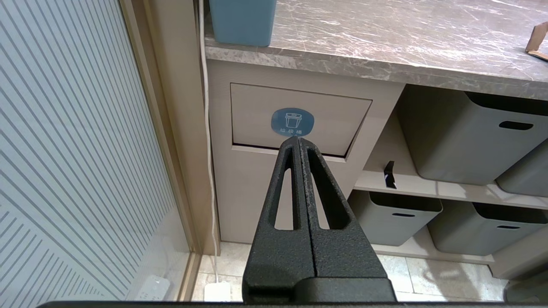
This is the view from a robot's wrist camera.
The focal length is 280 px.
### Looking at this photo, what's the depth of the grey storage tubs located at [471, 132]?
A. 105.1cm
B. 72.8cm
B

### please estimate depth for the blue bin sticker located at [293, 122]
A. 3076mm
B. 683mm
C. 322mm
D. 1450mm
B

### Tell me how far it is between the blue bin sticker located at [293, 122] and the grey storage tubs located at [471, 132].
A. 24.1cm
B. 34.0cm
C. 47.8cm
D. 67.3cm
C

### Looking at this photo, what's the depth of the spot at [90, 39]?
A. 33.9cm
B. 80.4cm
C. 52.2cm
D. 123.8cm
A

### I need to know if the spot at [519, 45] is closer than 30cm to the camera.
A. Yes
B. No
B

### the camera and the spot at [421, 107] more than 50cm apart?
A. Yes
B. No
A

